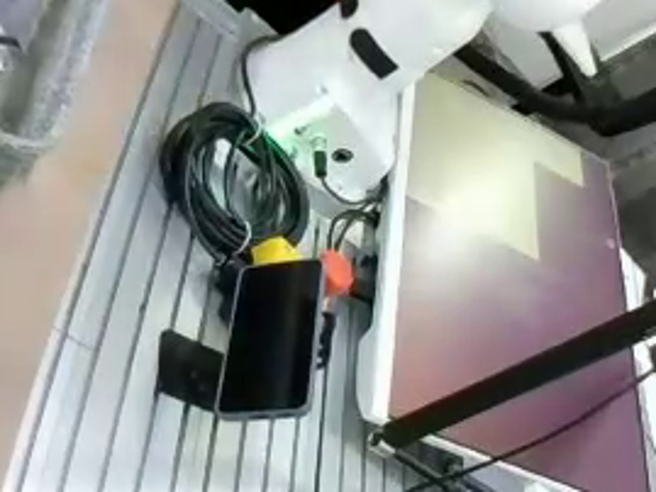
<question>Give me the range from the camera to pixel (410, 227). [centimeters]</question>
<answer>about 97.6 centimeters</answer>
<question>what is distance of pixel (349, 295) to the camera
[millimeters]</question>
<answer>about 926 millimeters</answer>
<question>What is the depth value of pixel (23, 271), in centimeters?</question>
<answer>about 44.9 centimeters</answer>
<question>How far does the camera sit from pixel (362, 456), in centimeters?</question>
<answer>about 82.3 centimeters</answer>
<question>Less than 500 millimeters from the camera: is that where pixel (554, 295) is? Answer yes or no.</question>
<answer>no</answer>
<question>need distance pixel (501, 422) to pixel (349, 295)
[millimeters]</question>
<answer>about 206 millimeters</answer>
